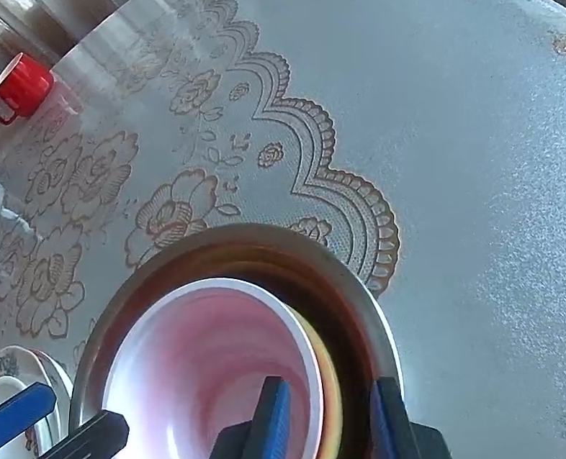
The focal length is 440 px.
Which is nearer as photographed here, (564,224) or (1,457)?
(564,224)

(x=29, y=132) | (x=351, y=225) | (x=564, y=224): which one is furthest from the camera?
(x=29, y=132)

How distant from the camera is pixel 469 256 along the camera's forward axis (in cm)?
20.0

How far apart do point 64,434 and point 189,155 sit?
0.740ft

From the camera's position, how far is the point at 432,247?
212 mm

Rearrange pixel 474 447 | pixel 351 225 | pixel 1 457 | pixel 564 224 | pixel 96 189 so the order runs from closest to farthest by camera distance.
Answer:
1. pixel 474 447
2. pixel 564 224
3. pixel 351 225
4. pixel 1 457
5. pixel 96 189

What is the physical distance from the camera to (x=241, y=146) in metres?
0.319

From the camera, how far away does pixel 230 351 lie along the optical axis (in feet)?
0.669

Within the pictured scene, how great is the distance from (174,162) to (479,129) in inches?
9.12

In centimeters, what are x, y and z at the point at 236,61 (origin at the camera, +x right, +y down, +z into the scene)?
(-4.5, -15.5, 38.7)

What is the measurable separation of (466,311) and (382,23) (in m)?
0.244

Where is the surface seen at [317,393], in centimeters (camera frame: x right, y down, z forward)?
(1.1, 5.4, 13.8)

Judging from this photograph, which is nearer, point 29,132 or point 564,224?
point 564,224

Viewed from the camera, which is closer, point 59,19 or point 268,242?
point 268,242

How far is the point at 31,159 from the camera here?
0.543 metres

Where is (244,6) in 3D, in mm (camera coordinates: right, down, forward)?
(-47, -248, 447)

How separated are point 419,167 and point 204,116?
0.655 ft

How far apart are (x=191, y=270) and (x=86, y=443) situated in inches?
3.67

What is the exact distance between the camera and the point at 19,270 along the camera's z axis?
0.415m

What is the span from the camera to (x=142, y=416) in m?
0.195

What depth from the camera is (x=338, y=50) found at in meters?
0.326

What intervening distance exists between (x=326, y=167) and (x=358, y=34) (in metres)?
0.134

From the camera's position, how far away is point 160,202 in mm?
334
